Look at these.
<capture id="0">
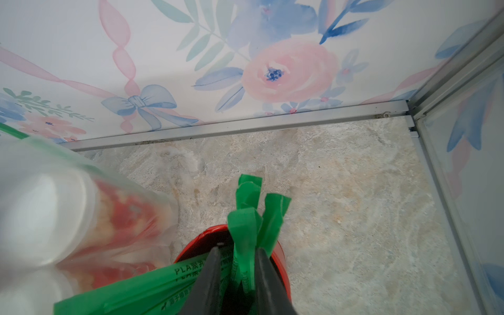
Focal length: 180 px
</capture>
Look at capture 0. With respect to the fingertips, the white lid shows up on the left side of the frame.
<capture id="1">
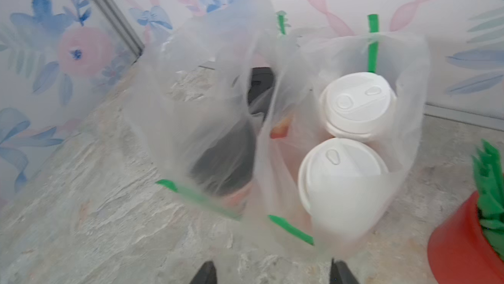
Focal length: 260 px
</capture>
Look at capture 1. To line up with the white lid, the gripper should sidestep right.
